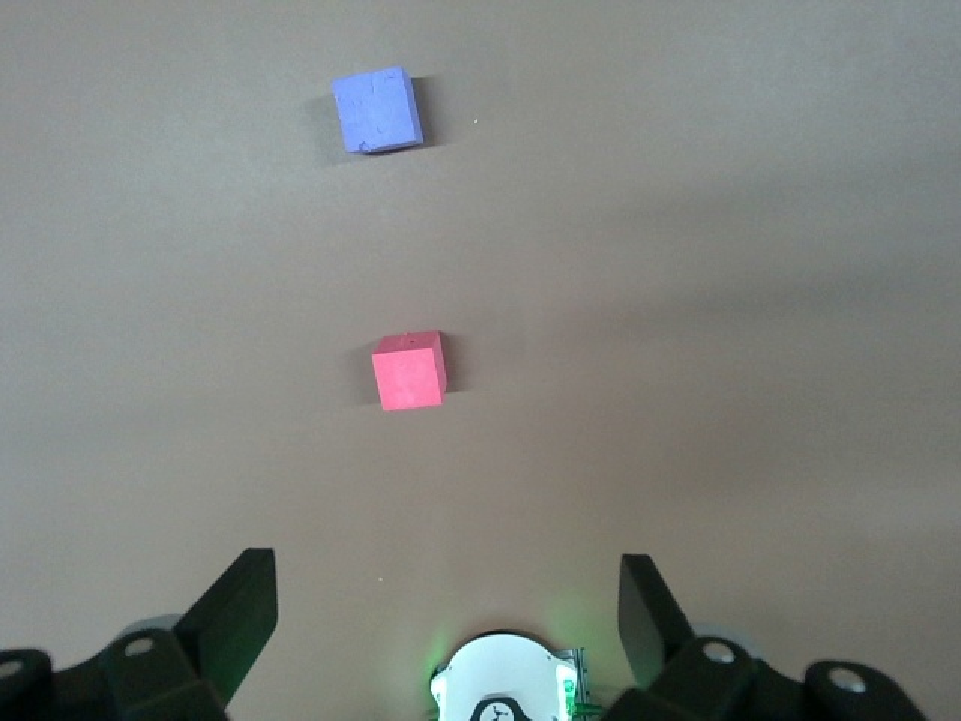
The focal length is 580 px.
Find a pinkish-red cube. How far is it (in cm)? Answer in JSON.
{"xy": [409, 373], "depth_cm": 56.3}
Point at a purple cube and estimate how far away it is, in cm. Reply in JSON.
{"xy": [376, 108], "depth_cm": 48.8}
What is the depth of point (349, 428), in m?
0.647
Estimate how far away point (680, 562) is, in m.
0.696
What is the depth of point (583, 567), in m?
0.700
